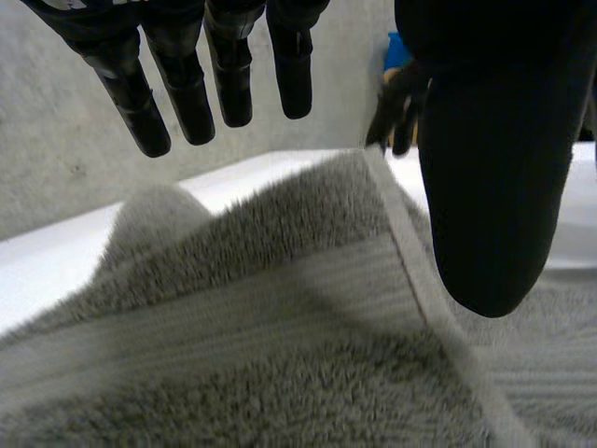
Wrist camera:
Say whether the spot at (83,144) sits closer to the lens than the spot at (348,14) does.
Yes.
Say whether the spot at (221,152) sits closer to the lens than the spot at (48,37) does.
No.
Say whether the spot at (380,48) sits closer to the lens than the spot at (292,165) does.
No.
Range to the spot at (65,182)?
23.9 in.
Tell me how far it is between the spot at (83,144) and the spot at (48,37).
6.5 in.
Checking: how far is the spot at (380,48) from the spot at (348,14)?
7.8 in.
